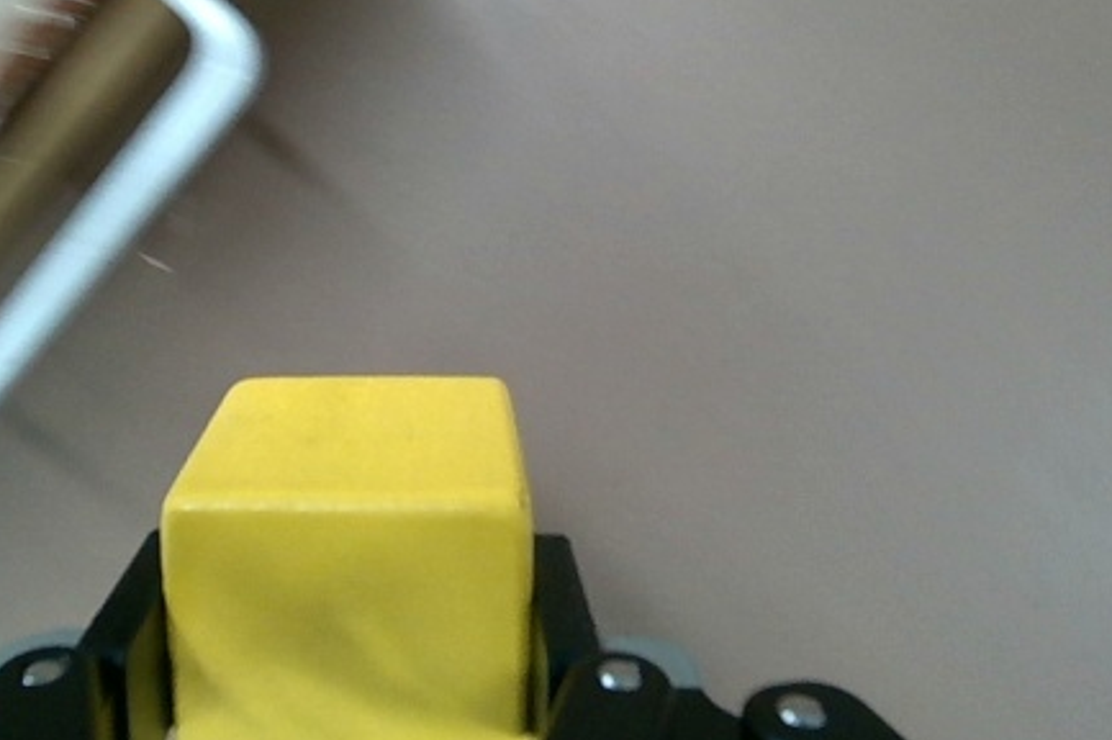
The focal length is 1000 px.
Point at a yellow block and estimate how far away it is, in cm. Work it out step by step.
Pixel: (347, 520)
Endpoints: (168, 598), (530, 598)
Apparent size = 530 - 168 = 362 px
Physical size: about 4.7 cm
Distance = focal length * physical size / apparent size = 1000 * 4.7 / 362 = 13.0 cm
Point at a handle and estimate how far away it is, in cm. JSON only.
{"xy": [222, 75], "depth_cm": 29.8}
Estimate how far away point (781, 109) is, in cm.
41.4
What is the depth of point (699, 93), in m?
0.416
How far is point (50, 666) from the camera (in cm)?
11.7
